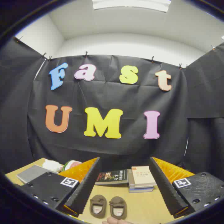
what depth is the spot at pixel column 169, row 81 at 0.979 metres
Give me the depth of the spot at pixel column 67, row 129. 0.944 metres
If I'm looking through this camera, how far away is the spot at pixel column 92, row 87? 1.001 metres
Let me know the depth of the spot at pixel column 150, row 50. 1.074 metres
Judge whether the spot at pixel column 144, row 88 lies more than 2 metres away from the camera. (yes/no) no
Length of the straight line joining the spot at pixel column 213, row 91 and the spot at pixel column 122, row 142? 1.031 metres
